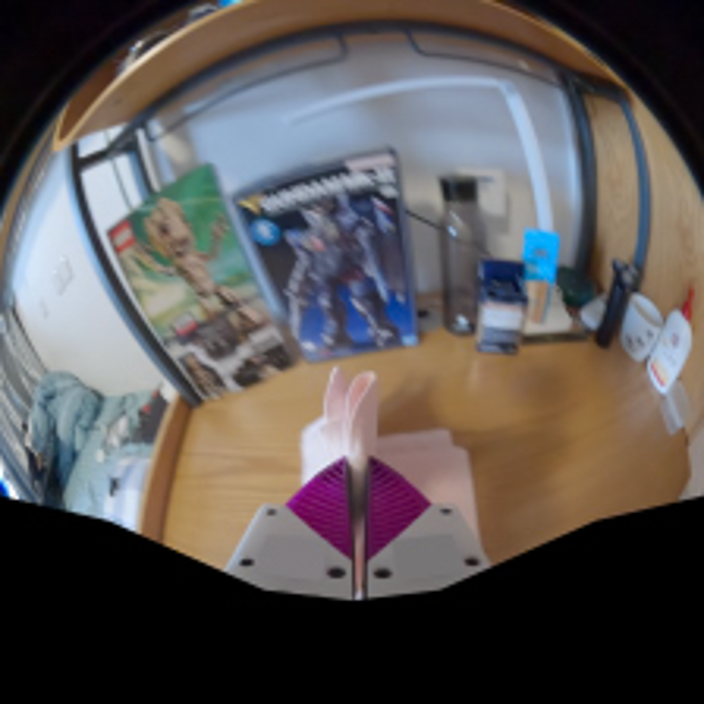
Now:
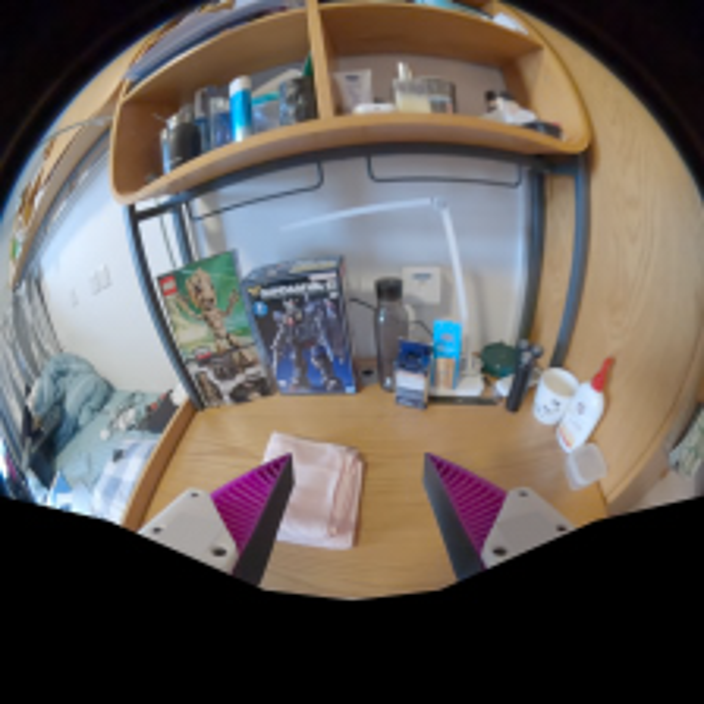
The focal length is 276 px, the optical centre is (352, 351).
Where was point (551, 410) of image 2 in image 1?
[645, 343]
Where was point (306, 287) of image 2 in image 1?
[343, 183]
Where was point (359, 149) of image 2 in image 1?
[395, 23]
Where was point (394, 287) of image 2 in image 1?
[467, 184]
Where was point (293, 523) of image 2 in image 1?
hidden
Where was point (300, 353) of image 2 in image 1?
[335, 295]
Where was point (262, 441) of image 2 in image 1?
[293, 443]
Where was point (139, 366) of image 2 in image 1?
[122, 363]
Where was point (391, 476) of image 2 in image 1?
[507, 459]
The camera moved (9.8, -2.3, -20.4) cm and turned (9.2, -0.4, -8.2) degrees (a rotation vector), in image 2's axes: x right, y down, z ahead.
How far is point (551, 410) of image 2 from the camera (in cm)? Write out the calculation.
In image 1: (645, 343)
Lens distortion: too large to triangulate
Estimated depth ≈ 44.2 cm
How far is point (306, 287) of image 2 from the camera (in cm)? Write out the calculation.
In image 1: (343, 183)
Lens distortion: too large to triangulate
Estimated depth ≈ 49.2 cm
